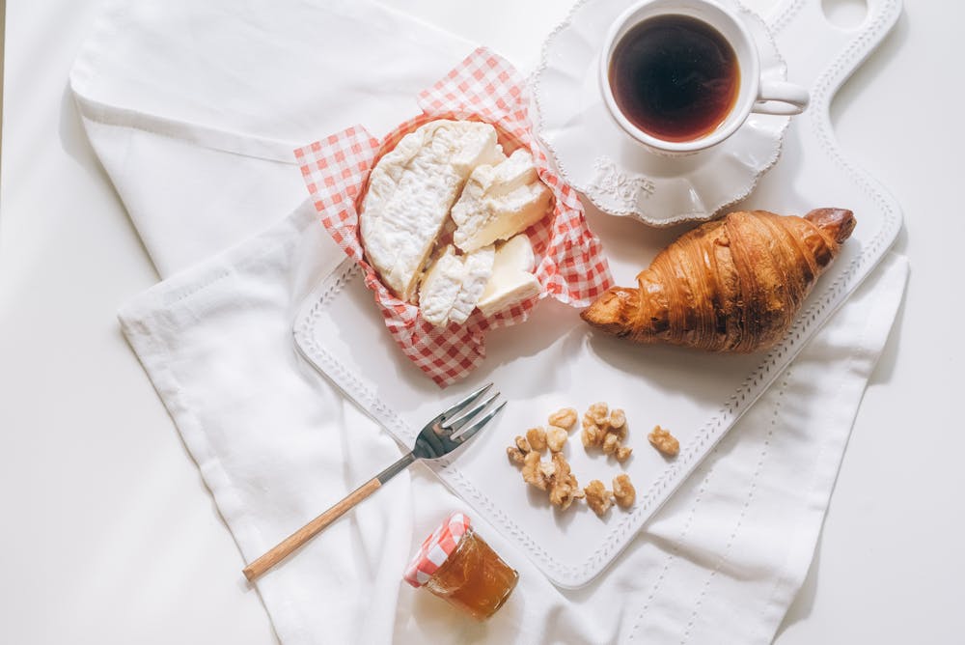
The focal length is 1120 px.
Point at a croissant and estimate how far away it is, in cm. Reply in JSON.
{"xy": [728, 282], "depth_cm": 55.9}
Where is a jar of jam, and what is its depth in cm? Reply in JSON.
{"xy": [462, 569], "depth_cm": 55.3}
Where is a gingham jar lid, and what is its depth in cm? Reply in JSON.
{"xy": [436, 548], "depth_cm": 55.1}
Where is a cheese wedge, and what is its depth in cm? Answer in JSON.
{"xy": [419, 197], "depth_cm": 56.1}
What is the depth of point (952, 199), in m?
0.611
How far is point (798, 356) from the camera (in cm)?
59.9
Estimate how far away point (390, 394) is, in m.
0.591
